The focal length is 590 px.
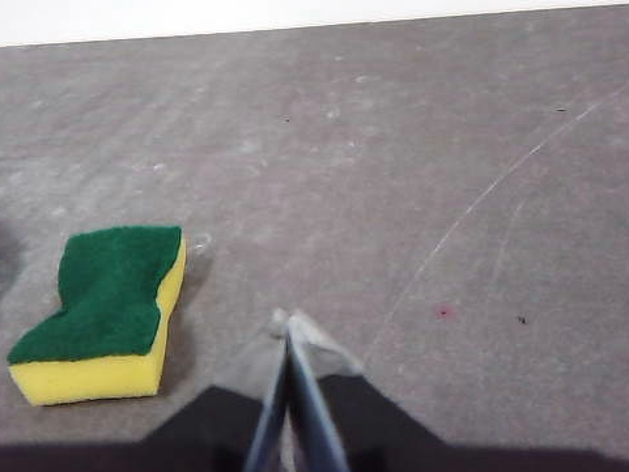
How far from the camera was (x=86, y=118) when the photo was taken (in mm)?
581

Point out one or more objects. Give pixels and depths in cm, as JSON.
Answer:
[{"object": "cloth", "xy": [110, 303], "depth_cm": 28.7}]

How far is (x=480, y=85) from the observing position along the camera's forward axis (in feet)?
1.781

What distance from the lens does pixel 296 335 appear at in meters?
0.118

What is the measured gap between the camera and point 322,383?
98mm

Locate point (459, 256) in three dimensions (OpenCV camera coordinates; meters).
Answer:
(0.083, 0.012, 0.344)

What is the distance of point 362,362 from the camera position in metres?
0.286

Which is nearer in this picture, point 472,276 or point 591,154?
point 472,276

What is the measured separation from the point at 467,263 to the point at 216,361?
0.150m

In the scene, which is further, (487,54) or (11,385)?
(487,54)

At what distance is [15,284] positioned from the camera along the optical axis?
36.4cm

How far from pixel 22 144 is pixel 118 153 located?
111 millimetres

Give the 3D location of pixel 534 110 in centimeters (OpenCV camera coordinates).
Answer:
(18.0, -10.3, 49.0)

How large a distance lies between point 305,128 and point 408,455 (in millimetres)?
464

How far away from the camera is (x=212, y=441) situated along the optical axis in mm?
79

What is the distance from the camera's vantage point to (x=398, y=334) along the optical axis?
0.299 m

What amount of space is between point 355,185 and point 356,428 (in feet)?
1.125

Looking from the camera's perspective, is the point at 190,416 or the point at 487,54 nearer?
the point at 190,416
